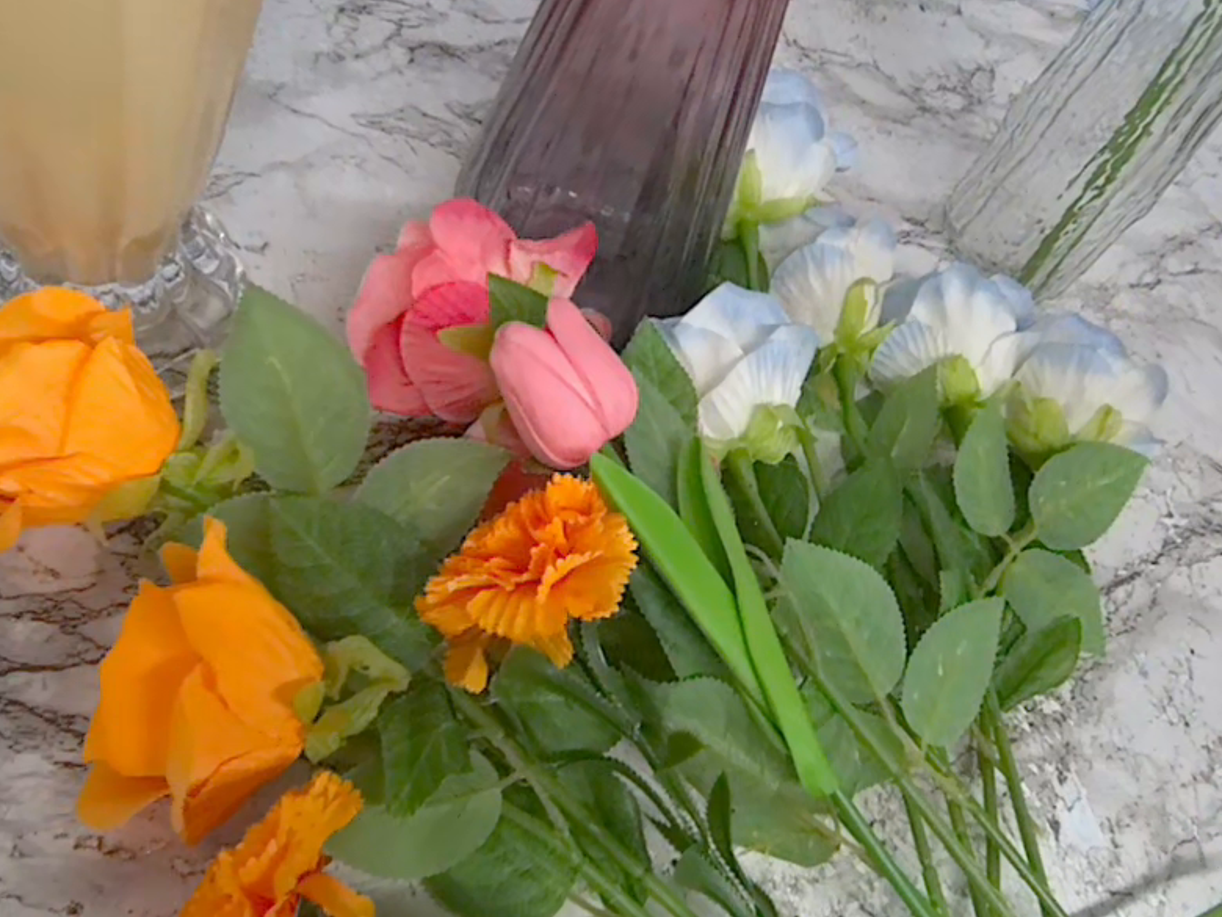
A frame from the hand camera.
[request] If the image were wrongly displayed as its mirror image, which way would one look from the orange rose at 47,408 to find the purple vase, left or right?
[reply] Left.
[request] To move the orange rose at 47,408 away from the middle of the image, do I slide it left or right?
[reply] Left.
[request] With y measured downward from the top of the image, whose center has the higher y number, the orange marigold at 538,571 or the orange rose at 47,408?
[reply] The orange marigold.
